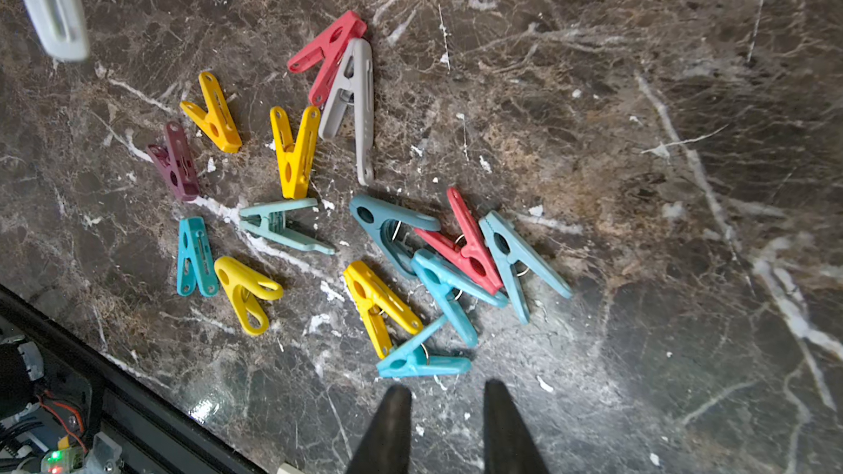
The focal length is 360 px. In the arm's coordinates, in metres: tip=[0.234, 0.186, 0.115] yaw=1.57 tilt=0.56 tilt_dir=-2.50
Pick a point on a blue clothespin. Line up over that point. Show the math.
Blue clothespin: at (509, 248)
Where the gripper would land: (512, 300)
Offset right in the image ~ -0.003 m
Offset up in the image ~ 0.023 m
Image right, in the arm's axes = (cos(yaw), sin(yaw)) = (cos(1.57), sin(1.57)) = (0.001, 1.000)
Image up, in the arm's axes = (-sin(yaw), cos(yaw)) = (-1.000, 0.001)
Move = offset right * image right + offset up * image up = -0.003 * (0.001, 1.000) + 0.023 * (-1.000, 0.001) = (-0.023, -0.003) m
New position = tip + move = (0.234, 0.186) + (-0.023, -0.003) = (0.211, 0.183) m
Length of the move = sqrt((-0.023)**2 + (-0.003)**2) = 0.023 m
Lined up before the move (within 0.02 m)? 0.023 >= 0.02, so no
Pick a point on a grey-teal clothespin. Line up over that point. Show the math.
Grey-teal clothespin: at (441, 275)
Where the gripper would land: (512, 300)
Offset right in the image ~ -0.038 m
Offset up in the image ~ 0.008 m
Image right, in the arm's axes = (cos(yaw), sin(yaw)) = (cos(1.57), sin(1.57)) = (0.001, 1.000)
Image up, in the arm's axes = (-sin(yaw), cos(yaw)) = (-1.000, 0.001)
Move = offset right * image right + offset up * image up = -0.038 * (0.001, 1.000) + 0.008 * (-1.000, 0.001) = (-0.008, -0.038) m
New position = tip + move = (0.234, 0.186) + (-0.008, -0.038) = (0.226, 0.148) m
Length of the move = sqrt((-0.008)**2 + (-0.038)**2) = 0.039 m
Lined up before the move (within 0.02 m)? 0.039 >= 0.02, so no
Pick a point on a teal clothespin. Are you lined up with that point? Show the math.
Teal clothespin: at (196, 273)
Where the gripper would land: (512, 300)
Offset right in the image ~ -0.228 m
Offset up in the image ~ -0.007 m (measured parallel to the ground, though from here the point appears above the landing spot)
Image right, in the arm's axes = (cos(yaw), sin(yaw)) = (cos(1.57), sin(1.57)) = (0.001, 1.000)
Image up, in the arm's axes = (-sin(yaw), cos(yaw)) = (-1.000, 0.001)
Move = offset right * image right + offset up * image up = -0.228 * (0.001, 1.000) + (-0.007) * (-1.000, 0.001) = (0.007, -0.228) m
New position = tip + move = (0.234, 0.186) + (0.007, -0.228) = (0.241, -0.042) m
Length of the move = sqrt(0.007**2 + (-0.228)**2) = 0.228 m
Lined up (within 0.02 m)? 0.228 >= 0.02, so no
